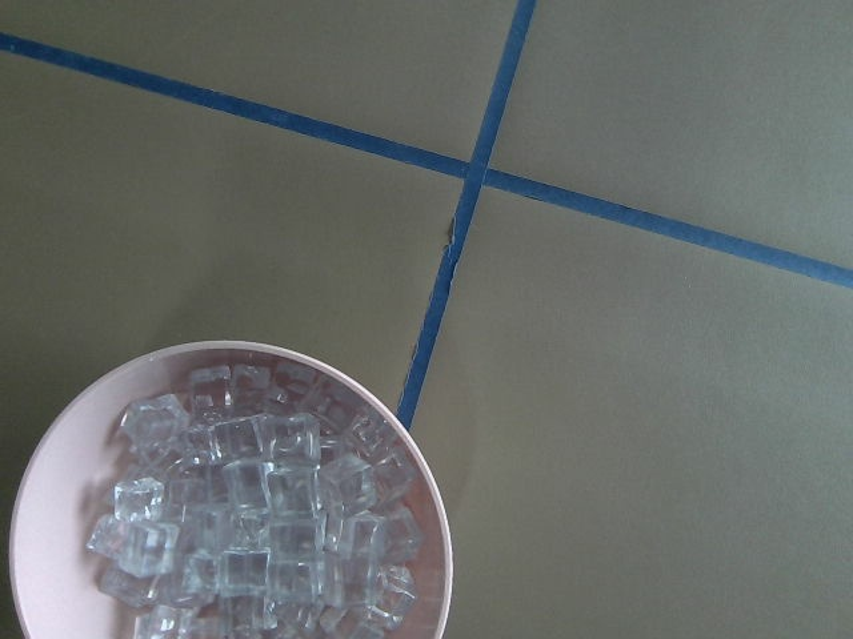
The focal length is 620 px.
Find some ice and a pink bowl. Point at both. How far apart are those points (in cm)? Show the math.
Ice: at (348, 489), depth ≈ 31.2 cm
Pink bowl: at (77, 459), depth ≈ 30.6 cm
Difference across the image ≈ 13.5 cm
Depth difference = 31.2 − 30.6 = 0.6 cm
Total distance = √(difference across the image² + depth difference²) = √(13.5² + 0.6²) = 13.5 cm
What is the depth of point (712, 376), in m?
0.360
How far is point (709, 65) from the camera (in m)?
0.353
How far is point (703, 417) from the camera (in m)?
0.361
